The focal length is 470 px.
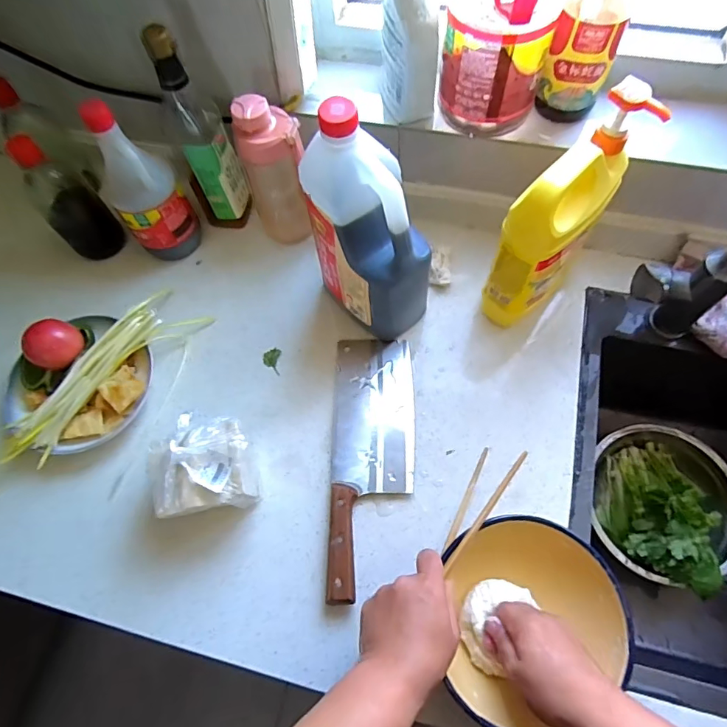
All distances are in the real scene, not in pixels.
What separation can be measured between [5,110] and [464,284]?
625mm

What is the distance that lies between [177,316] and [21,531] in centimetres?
29.6

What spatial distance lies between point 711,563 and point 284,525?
21.22 inches

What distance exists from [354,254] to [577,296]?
1.031 ft

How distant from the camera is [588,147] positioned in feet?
1.41

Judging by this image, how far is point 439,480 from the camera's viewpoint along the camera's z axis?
530 millimetres

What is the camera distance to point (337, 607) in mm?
479

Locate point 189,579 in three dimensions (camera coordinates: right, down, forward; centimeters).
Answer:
(-18.2, 22.5, 49.6)

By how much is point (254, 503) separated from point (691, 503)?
0.55 metres

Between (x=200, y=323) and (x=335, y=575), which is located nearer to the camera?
(x=335, y=575)

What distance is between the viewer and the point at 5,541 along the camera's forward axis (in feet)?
1.71

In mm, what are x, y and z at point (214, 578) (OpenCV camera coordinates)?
(-156, 225, 496)

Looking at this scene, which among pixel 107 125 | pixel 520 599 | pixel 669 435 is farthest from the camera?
pixel 669 435

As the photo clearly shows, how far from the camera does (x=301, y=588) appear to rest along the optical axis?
0.49 m

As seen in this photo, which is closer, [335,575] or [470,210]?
[335,575]

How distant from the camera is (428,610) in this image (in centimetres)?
37.6

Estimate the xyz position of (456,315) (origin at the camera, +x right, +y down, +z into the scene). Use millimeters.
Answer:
(122, -63, 619)

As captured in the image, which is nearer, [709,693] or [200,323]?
[709,693]

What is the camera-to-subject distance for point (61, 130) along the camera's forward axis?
25.70 inches

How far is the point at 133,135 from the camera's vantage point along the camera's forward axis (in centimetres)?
71.4

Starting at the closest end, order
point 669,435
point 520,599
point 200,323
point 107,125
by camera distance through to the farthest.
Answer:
point 520,599 < point 107,125 < point 200,323 < point 669,435

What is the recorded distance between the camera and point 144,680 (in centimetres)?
117.0

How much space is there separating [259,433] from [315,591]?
182 mm
